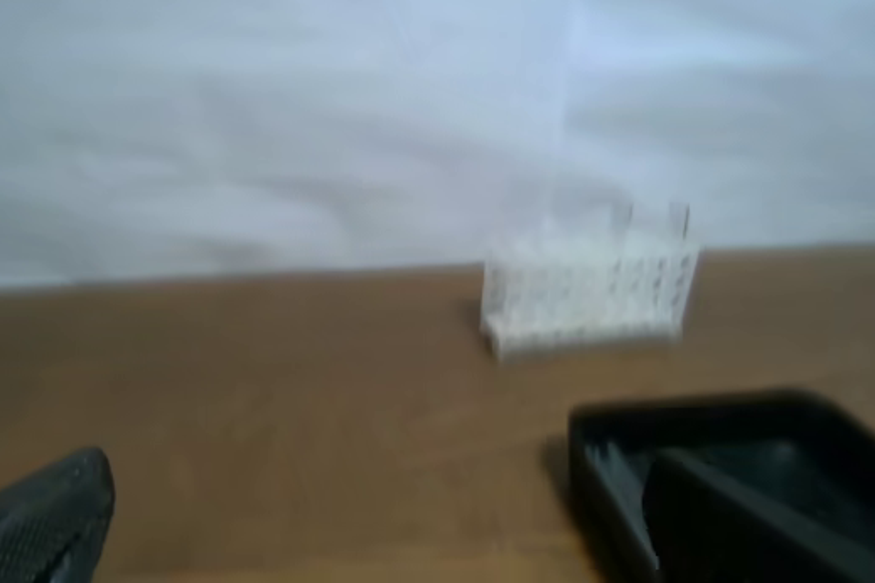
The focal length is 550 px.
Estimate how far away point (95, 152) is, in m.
0.564
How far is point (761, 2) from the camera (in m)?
0.565
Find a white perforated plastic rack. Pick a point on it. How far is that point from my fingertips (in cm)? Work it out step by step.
Where the fingertips would meet: at (375, 483), depth ≈ 9.6 cm
White perforated plastic rack: at (579, 288), depth ≈ 47.7 cm
Ahead = object depth − fingertip depth = 47.7 − 9.6 = 38.1 cm
Right of the fingertips ≈ 17.9 cm
Down from the fingertips ≈ -2.9 cm
Total distance = √(ahead² + right² + down²) = √(38.1² + 17.9² + (-2.9)²) = 42.2 cm
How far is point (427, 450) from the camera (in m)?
0.381
